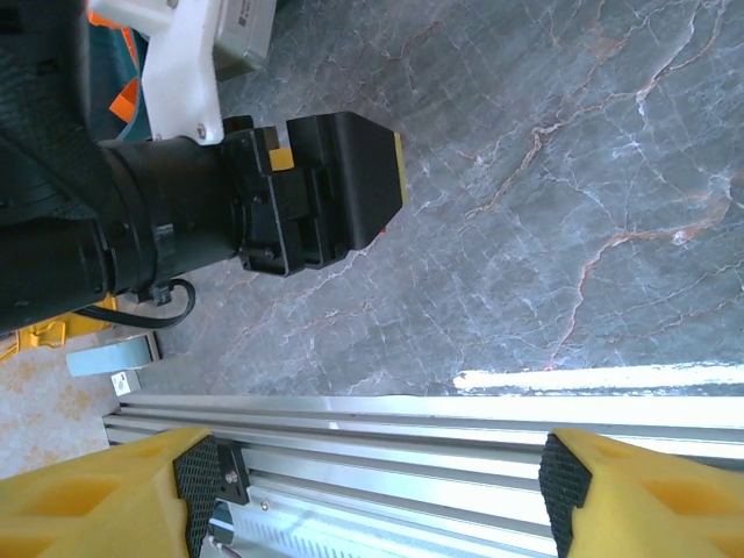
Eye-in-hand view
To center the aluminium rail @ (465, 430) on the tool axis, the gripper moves 5.8 cm right and 14.8 cm down.
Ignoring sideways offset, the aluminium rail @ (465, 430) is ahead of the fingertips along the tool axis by 15.3 cm.
